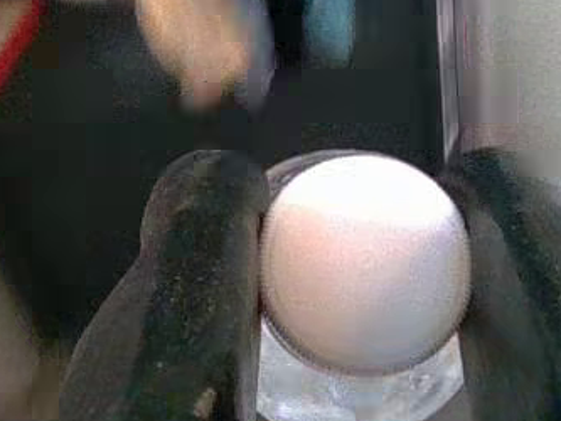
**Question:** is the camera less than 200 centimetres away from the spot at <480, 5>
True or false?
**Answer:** True

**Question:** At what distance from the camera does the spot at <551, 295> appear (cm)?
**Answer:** 6.6

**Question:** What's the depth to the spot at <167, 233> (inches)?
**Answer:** 3.0

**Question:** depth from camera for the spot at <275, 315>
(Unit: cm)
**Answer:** 8.5

